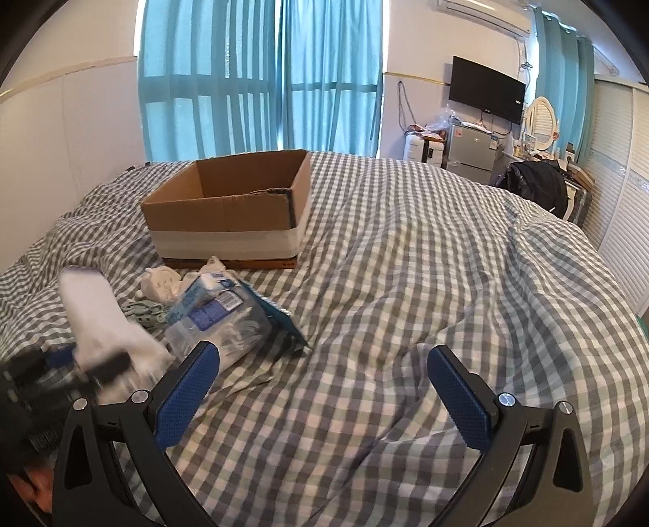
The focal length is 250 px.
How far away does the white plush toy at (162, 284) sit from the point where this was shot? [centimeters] Close to 28 centimeters.
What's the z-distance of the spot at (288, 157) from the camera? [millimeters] I'd estimate 391 millimeters.
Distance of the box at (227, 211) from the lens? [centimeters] 26 centimeters, roughly.
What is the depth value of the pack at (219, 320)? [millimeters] The depth is 203 millimeters.
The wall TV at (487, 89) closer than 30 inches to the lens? no
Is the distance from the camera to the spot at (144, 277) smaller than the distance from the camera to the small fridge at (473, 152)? yes
